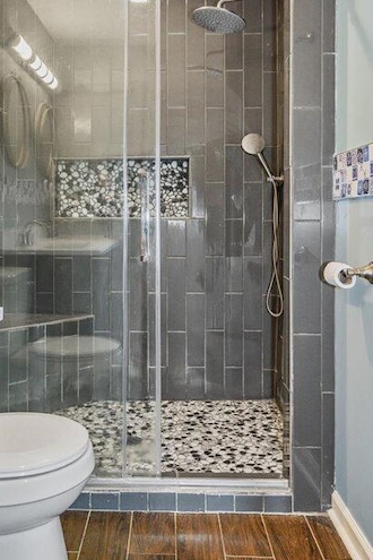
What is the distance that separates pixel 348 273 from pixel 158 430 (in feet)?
3.08

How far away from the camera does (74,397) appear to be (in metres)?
2.24

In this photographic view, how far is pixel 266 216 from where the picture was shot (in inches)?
130

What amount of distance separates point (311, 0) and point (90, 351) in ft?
4.99

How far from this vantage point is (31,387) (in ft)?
7.33

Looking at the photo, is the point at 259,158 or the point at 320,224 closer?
the point at 320,224

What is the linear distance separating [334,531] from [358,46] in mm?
1620

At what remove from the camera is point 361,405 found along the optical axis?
196cm

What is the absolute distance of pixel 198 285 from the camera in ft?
11.0

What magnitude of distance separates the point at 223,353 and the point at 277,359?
30 centimetres

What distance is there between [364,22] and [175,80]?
153 centimetres

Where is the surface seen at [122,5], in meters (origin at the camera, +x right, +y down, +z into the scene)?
(-0.23, -1.01, 2.07)

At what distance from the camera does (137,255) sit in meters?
2.20

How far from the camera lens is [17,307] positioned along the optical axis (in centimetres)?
223

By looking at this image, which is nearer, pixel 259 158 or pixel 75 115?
pixel 75 115

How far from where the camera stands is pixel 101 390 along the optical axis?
223cm

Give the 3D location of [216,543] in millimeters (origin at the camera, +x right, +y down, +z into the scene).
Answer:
(90, 857, 2057)

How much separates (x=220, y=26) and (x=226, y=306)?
58.6 inches

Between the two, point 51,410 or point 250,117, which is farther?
point 250,117

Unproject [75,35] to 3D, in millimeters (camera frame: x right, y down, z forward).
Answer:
(-413, -908, 2083)

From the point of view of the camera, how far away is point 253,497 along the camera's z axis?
2256mm
